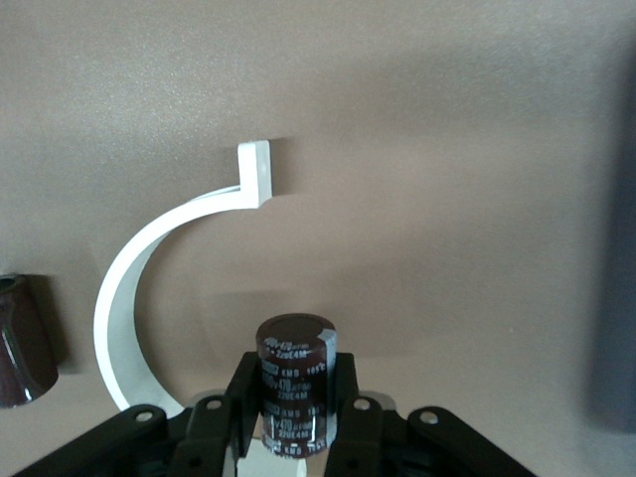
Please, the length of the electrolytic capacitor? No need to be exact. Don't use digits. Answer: five centimetres
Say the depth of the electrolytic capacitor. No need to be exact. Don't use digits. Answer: thirteen centimetres
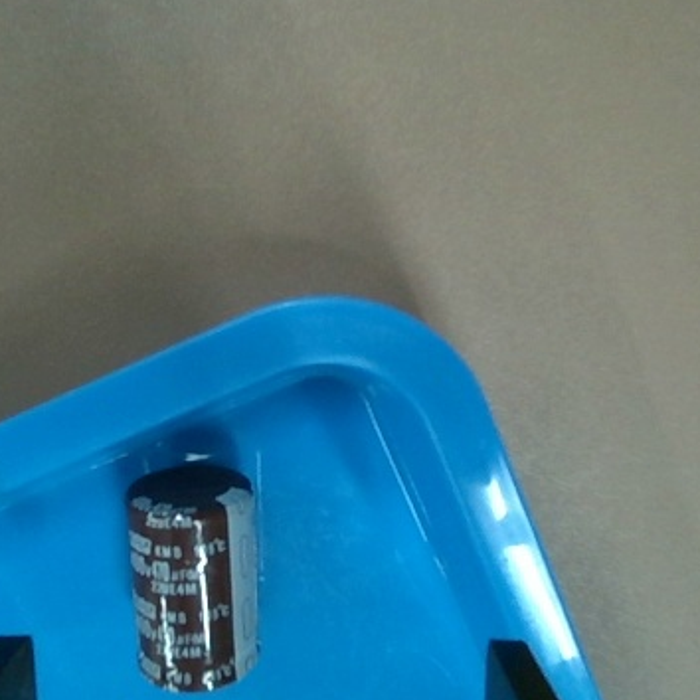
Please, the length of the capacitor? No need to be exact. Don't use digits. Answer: five centimetres
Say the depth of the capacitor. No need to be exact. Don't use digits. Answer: seventeen centimetres
